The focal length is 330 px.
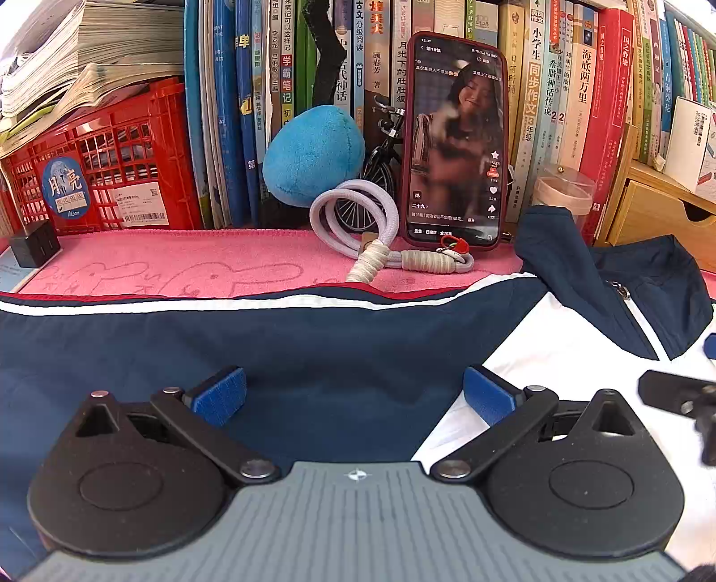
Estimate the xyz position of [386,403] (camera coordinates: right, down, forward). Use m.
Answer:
(0.012, 0.046, 0.130)

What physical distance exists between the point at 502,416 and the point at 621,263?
0.218m

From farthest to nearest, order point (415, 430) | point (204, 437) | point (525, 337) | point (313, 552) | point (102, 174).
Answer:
point (102, 174)
point (525, 337)
point (415, 430)
point (204, 437)
point (313, 552)

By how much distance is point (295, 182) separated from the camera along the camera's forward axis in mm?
211

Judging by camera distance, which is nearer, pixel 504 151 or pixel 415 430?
pixel 415 430

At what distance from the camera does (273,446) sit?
0.121 meters

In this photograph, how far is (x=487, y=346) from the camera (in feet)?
0.498

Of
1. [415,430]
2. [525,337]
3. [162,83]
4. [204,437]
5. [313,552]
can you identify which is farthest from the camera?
[162,83]

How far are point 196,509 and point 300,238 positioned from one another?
0.221 m

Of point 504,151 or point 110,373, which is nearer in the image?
point 110,373

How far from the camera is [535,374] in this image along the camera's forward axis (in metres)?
0.140

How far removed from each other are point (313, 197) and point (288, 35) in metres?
0.129

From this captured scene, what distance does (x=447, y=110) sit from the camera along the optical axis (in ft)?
0.673

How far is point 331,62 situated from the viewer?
19.3 cm

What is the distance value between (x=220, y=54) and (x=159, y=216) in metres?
0.149

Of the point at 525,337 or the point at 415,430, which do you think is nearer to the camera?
the point at 415,430

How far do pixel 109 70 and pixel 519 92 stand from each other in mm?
307

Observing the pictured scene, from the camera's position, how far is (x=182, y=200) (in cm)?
24.6

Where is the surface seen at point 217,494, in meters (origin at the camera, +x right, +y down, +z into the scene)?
(-0.025, 0.037, 0.049)

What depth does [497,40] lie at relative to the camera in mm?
207

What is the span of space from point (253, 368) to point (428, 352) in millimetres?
77

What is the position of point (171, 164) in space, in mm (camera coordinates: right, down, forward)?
(-150, -101, 227)

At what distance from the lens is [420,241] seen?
0.745ft
